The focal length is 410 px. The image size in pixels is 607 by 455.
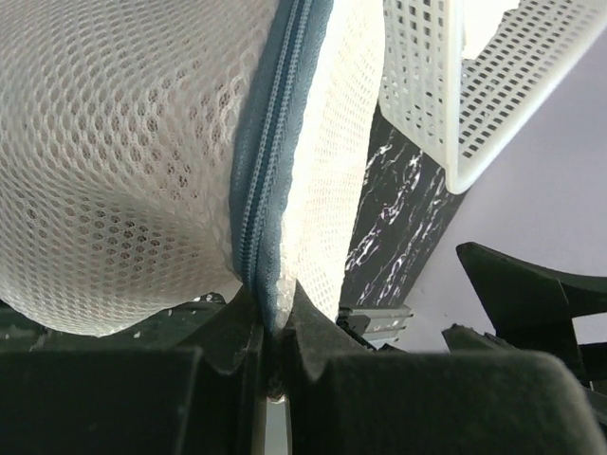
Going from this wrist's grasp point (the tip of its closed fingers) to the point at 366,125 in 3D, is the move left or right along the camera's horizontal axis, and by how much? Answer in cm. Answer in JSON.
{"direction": "right", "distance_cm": 4.2}

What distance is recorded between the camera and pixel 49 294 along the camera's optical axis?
0.144 metres

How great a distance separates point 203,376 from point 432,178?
0.587 metres

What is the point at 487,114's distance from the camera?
40.8 cm

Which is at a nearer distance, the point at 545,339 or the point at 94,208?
the point at 94,208

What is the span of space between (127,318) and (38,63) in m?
0.090

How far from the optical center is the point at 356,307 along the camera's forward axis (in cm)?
60.9

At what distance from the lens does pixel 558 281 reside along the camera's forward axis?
0.911 feet

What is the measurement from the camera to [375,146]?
439 millimetres

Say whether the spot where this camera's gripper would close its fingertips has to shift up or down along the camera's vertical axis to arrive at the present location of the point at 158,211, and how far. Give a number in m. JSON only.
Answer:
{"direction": "up", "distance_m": 0.024}

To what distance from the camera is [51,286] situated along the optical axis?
14.2 cm

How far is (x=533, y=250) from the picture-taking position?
0.702 meters

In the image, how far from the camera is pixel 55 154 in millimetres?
114

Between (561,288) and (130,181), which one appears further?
(561,288)

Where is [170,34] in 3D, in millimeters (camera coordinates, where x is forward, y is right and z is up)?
(111, -37, 53)

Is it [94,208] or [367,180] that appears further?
[367,180]

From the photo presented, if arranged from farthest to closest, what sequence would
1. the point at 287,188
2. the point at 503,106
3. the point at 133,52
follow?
the point at 503,106, the point at 133,52, the point at 287,188

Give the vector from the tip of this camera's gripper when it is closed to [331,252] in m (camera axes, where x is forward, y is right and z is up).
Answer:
(0.056, 0.024, 0.007)

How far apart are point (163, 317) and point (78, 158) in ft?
0.802

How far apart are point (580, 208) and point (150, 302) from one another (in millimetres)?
731

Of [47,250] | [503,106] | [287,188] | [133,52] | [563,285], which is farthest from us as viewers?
[503,106]

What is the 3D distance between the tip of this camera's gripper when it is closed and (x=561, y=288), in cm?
22.4

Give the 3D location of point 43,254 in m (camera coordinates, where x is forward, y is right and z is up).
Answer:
(0.136, -0.090, -0.009)

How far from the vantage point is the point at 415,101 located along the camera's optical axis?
1.072 feet

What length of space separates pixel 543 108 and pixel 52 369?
855 millimetres

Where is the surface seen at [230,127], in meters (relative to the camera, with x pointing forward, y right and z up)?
(0.095, -0.017, 0.023)

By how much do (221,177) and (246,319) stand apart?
35 millimetres
